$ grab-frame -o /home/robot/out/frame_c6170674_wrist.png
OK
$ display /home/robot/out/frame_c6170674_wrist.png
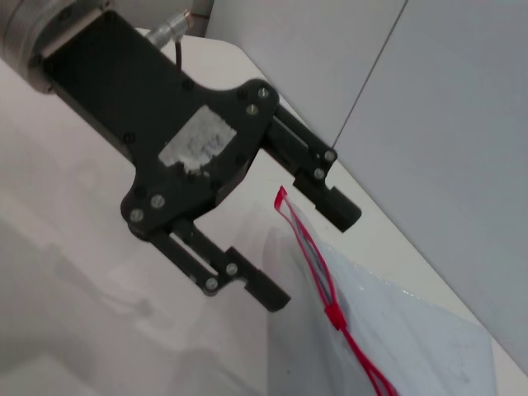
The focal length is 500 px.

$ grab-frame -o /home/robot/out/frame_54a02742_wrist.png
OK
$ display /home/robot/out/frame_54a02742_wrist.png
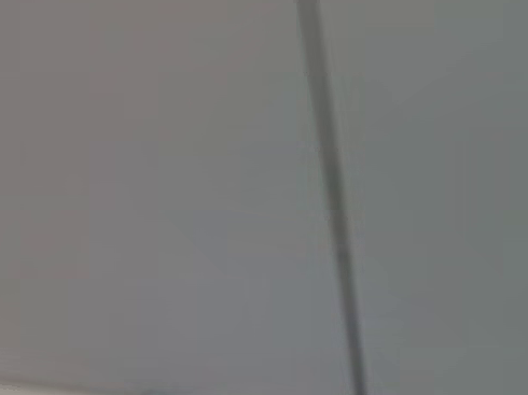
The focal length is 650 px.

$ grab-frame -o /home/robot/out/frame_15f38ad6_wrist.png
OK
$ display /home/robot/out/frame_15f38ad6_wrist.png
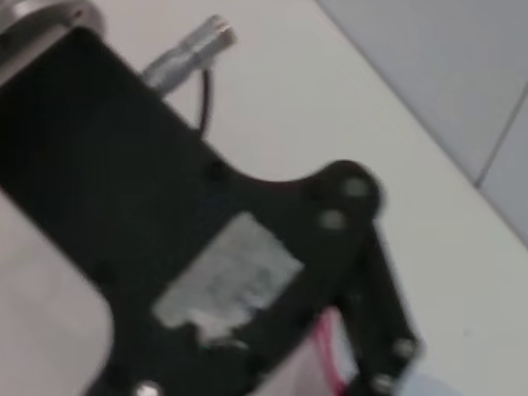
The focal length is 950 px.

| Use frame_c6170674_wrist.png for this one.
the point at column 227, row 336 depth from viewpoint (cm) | 33.9 |
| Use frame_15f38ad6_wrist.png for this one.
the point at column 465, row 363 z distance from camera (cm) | 45.3 |
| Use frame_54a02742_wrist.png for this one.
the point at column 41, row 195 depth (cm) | 37.7 |
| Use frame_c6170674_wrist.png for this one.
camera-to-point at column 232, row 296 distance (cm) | 36.6 |
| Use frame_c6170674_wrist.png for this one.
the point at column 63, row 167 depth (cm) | 41.0 |
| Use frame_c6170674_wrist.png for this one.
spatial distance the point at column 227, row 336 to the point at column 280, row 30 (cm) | 46.2 |
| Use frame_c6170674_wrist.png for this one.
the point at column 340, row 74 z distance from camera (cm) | 57.7 |
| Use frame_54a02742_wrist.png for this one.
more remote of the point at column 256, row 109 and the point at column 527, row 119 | point at column 256, row 109 |
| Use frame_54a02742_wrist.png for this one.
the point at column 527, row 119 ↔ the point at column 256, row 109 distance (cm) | 12.3 |
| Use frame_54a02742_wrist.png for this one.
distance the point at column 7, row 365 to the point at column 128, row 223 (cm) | 16.3 |
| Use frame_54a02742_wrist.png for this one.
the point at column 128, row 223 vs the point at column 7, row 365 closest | point at column 128, row 223 |
